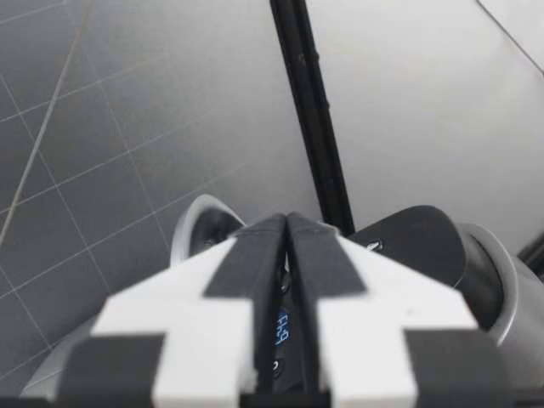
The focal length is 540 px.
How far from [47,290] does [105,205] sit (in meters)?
0.064

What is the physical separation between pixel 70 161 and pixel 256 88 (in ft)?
0.470

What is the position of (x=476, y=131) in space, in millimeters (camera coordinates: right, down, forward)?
(192, -71, 555)

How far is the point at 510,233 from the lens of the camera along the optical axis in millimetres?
645

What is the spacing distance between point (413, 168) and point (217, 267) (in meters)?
0.450

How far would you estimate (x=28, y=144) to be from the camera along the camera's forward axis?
316 millimetres

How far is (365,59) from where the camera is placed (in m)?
0.448

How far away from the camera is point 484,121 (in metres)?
0.560

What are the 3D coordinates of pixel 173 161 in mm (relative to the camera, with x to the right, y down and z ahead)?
(-79, -28, 375)

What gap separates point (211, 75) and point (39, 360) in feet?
0.722

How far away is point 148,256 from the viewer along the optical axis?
1.244ft

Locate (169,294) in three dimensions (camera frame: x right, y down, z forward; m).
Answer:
(-0.016, 0.012, 0.071)

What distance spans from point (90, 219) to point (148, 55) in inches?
4.40

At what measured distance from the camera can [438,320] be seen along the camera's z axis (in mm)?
63

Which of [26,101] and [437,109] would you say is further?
[437,109]

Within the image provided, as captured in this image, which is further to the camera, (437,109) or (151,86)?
(437,109)

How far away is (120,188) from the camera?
0.355m

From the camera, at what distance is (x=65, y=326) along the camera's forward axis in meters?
0.354

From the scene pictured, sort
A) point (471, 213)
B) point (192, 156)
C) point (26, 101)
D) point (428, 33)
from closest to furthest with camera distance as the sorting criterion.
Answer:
1. point (26, 101)
2. point (192, 156)
3. point (428, 33)
4. point (471, 213)

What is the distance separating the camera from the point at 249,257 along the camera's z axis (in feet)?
0.288

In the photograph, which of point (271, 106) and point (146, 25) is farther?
point (271, 106)

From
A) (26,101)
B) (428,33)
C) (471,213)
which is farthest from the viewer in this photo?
(471,213)

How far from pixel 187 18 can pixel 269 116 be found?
0.097 meters
